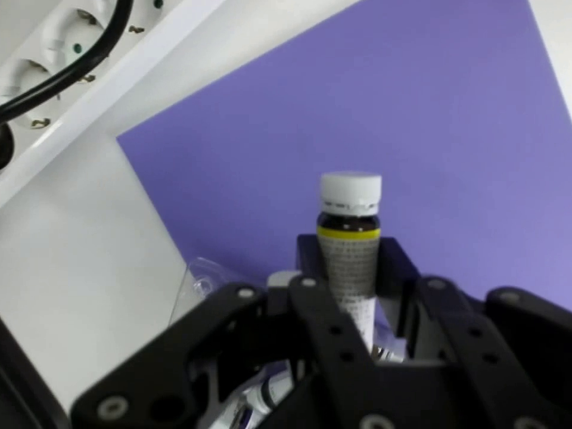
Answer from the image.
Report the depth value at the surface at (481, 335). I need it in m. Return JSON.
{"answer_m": 0.099}
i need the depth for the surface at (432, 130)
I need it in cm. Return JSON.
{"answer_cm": 27.2}
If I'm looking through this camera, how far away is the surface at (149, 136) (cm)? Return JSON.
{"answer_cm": 29.0}
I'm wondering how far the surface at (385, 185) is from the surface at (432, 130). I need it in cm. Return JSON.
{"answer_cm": 4.3}
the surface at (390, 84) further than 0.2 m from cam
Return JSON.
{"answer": true}
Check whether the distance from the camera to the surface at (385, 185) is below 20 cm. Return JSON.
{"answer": false}
